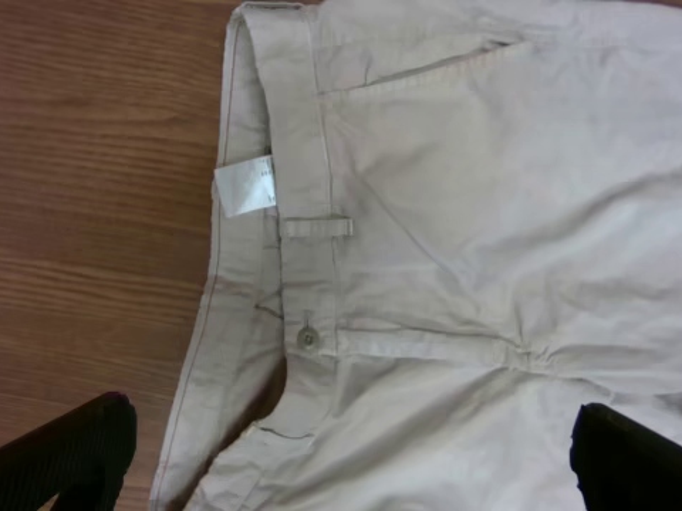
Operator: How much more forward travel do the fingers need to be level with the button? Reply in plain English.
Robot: 230 millimeters.
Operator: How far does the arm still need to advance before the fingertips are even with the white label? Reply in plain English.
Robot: Close to 266 millimeters.
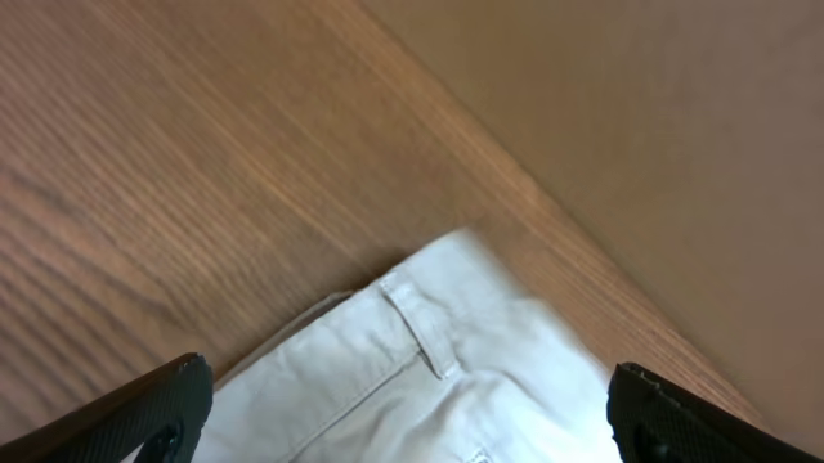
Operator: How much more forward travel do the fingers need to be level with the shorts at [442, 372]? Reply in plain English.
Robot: 107 millimeters.
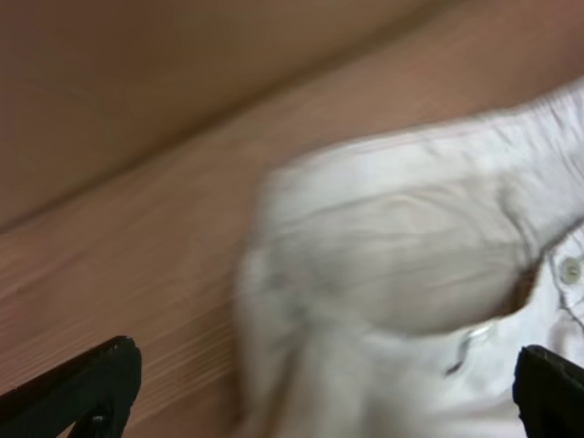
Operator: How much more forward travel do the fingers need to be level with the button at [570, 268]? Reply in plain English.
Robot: 155 millimeters.
